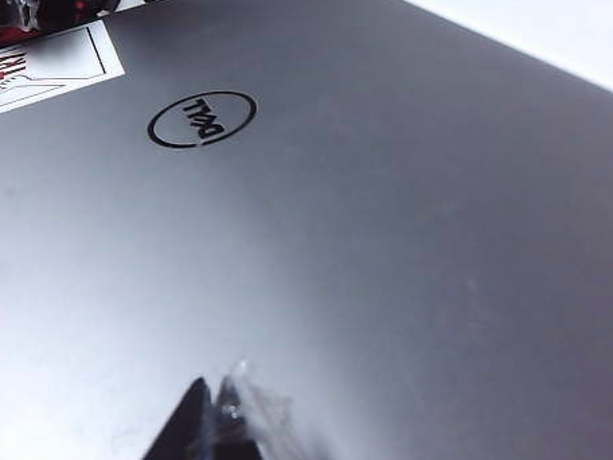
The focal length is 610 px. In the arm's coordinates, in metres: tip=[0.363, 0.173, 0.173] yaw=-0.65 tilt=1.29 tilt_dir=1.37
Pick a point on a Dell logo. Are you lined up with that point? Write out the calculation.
Dell logo: pixel (200, 117)
Where the gripper would land if lowered vertically: (413, 403)
Gap right in the picture: about -0.095 m
Gap up in the picture: about 0.108 m
Picture right, in the arm's axes = (cos(yaw), sin(yaw)) = (cos(-0.65), sin(-0.65)) = (0.796, -0.605)
Picture up, in the arm's axes = (-sin(yaw), cos(yaw)) = (0.605, 0.796)
Move = gap right * picture right + gap up * picture up = -0.095 * (0.796, -0.605) + 0.108 * (0.605, 0.796) = (-0.010, 0.143) m
Goal = tip + move = (0.363, 0.173) + (-0.010, 0.143) = (0.353, 0.316) m
Distance to move = sqrt((-0.010)^2 + 0.143^2) = 0.143 m
Lined up (within 0.02 m)? 0.143 >= 0.02, so no
